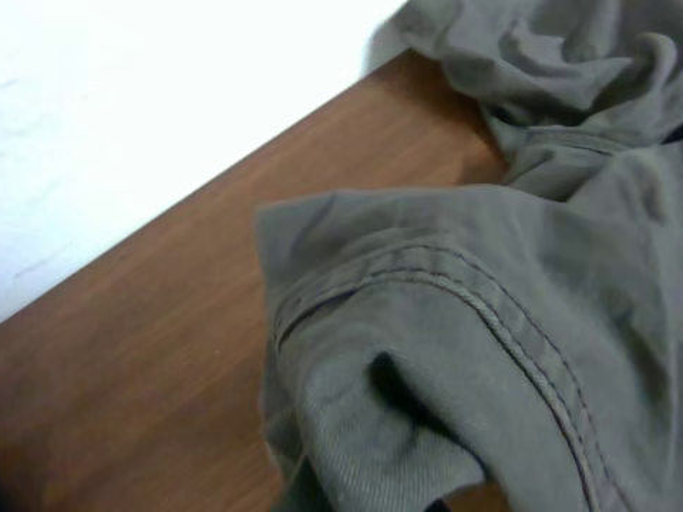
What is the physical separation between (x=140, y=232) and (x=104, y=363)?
4.11 inches

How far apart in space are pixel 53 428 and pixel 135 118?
21.1 centimetres

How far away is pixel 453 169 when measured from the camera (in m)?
0.33

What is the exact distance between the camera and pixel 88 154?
0.31 m

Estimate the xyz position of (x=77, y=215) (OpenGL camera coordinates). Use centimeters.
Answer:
(-18.7, 2.9, -33.7)

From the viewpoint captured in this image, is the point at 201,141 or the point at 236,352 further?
the point at 201,141

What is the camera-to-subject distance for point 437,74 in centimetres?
37.8

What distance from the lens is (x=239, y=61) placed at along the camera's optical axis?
1.068ft

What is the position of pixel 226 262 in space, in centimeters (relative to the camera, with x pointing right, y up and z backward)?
(-8.2, -0.5, -33.8)

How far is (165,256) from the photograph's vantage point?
35.3 centimetres

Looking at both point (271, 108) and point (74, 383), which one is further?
point (271, 108)

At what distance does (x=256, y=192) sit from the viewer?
362mm

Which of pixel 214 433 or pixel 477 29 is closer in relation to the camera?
pixel 214 433

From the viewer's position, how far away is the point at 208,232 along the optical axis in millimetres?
355

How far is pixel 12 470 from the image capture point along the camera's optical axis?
0.988 feet

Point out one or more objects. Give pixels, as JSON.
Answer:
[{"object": "grey shirt", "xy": [390, 425]}]

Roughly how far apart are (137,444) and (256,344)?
0.09 metres

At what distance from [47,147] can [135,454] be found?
19.7 cm
